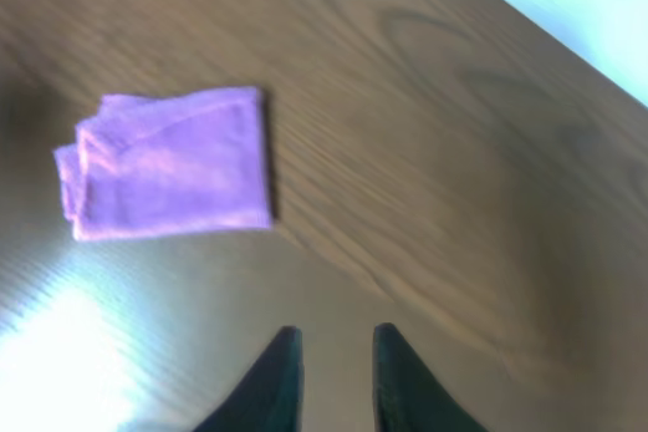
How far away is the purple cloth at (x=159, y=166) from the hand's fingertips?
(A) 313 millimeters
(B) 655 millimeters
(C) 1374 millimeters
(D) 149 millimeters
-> A
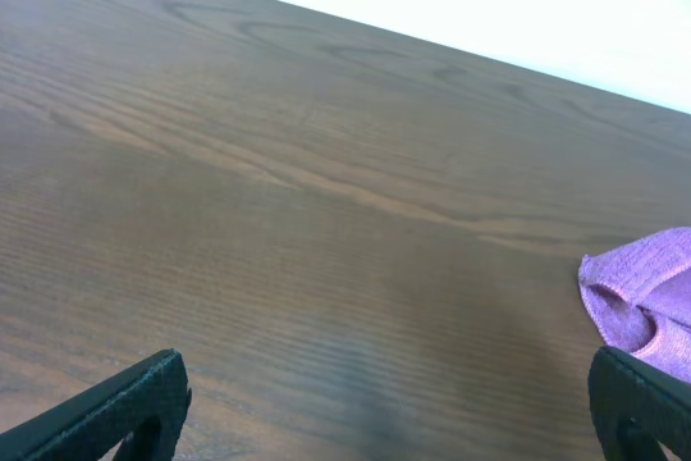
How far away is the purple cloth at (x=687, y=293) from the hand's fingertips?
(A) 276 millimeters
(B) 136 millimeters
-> A
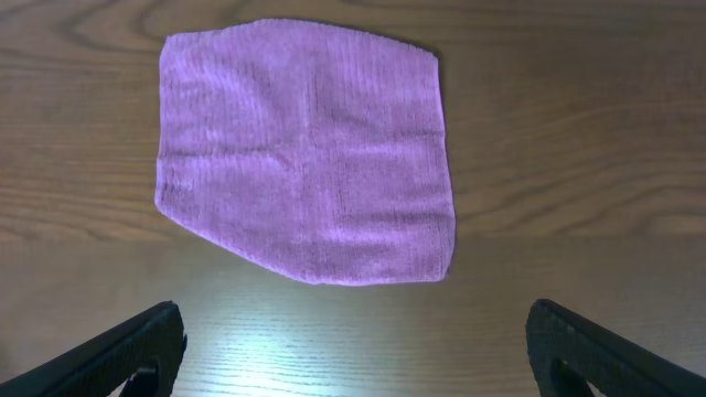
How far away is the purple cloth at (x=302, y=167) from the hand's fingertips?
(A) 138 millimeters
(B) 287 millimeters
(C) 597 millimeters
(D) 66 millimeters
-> B
